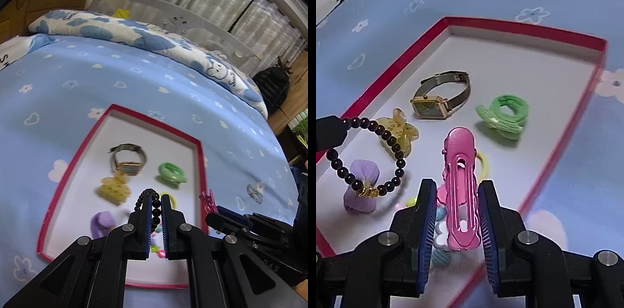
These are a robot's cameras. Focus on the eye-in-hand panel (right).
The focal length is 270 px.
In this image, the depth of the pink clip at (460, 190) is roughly 0.127 metres.
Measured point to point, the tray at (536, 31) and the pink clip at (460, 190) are 0.206 metres apart.
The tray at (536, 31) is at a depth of 0.254 metres.
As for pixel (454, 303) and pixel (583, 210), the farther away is pixel (583, 210).
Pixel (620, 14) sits 0.246 metres from the camera.
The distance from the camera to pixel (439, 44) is 0.327 metres.
